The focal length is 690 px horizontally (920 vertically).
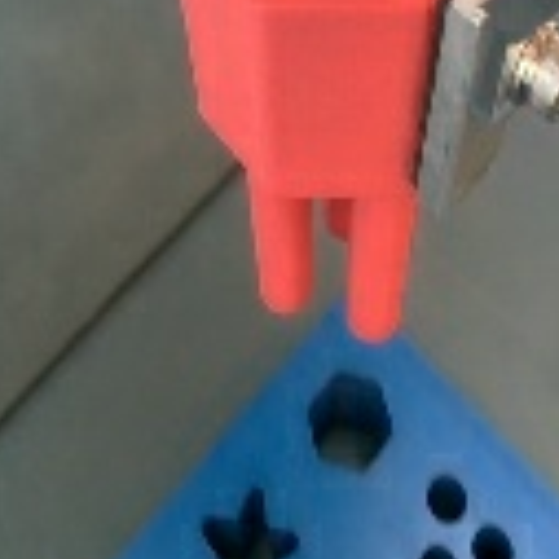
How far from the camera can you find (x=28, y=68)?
411 mm

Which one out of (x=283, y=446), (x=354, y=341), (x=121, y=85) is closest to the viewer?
(x=283, y=446)

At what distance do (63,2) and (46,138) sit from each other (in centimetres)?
6.4

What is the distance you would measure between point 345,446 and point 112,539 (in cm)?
13.3

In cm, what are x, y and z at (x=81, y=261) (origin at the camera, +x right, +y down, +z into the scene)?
(-12.2, -0.9, 43.4)

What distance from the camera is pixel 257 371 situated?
1.386ft

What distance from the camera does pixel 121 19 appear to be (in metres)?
0.44

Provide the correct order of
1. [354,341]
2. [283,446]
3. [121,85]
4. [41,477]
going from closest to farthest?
1. [283,446]
2. [354,341]
3. [41,477]
4. [121,85]

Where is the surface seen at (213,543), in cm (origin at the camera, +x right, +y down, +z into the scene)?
(-3.2, 9.7, 34.9)

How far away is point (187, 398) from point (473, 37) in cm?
33.3

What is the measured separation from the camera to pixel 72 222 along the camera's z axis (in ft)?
1.41

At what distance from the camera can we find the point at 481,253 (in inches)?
17.72

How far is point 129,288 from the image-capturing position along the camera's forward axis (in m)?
0.45

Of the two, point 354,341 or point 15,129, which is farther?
point 15,129

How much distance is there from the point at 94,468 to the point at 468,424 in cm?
20.9

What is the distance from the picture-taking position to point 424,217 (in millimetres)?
465

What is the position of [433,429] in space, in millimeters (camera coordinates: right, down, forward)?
(77, 56, 346)

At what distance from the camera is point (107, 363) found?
0.43m

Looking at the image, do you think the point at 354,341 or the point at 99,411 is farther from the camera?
the point at 99,411

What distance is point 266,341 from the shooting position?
16.97 inches

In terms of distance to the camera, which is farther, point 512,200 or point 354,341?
point 512,200

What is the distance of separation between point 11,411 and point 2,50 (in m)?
0.16
